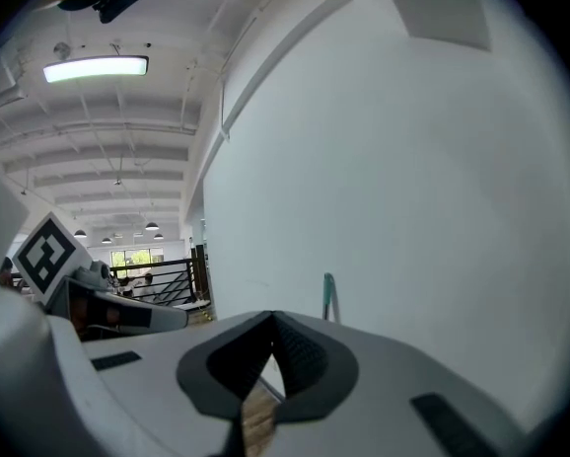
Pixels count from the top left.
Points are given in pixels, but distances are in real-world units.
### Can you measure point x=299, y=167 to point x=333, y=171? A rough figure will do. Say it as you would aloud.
fifteen centimetres

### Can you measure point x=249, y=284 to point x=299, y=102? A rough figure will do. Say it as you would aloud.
ninety-eight centimetres

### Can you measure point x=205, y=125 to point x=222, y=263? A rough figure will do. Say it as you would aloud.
one hundred eighty-three centimetres

